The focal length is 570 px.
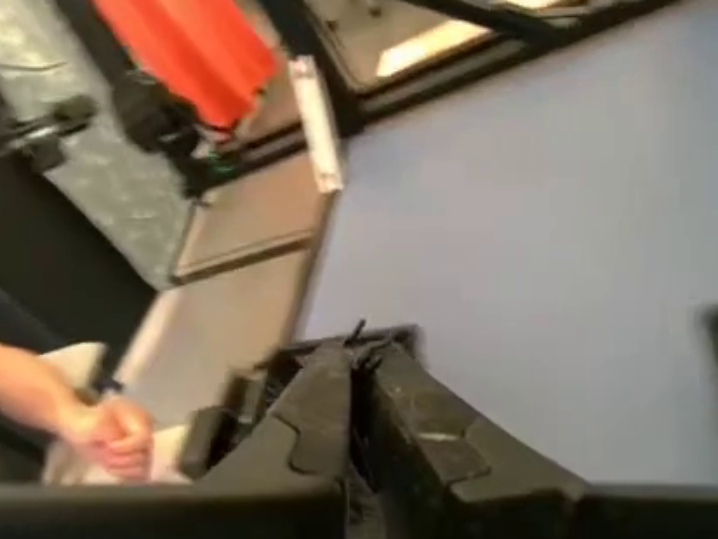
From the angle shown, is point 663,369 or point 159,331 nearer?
point 663,369

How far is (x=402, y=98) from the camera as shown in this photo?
632 millimetres

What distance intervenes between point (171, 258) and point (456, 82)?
81.08 inches

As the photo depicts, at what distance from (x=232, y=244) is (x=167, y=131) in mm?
1605

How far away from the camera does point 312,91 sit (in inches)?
23.94

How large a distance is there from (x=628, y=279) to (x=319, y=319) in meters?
0.229

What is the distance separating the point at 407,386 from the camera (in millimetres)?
83

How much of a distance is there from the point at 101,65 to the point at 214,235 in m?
1.760

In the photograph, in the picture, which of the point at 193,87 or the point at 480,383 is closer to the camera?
the point at 480,383

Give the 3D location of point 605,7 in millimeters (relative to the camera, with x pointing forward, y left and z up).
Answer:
(535, -222, 238)

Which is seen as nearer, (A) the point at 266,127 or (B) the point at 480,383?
(B) the point at 480,383

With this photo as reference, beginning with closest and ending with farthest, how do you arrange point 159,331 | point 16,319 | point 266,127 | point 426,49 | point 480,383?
point 480,383 < point 426,49 < point 266,127 < point 16,319 < point 159,331

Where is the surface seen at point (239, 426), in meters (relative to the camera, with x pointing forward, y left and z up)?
(0.373, 0.081, -0.106)

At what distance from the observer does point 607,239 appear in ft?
1.250

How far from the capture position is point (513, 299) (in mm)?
384

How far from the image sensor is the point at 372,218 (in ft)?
1.736

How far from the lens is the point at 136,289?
2246 millimetres

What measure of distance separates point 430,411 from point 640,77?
0.483m

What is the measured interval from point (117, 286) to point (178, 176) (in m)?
1.593

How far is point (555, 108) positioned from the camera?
19.80 inches

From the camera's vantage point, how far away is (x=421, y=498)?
0.071 m

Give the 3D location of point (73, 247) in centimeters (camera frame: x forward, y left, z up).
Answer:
(204.3, 108.1, 8.3)

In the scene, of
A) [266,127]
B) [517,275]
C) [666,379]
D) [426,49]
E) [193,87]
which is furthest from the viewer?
[193,87]
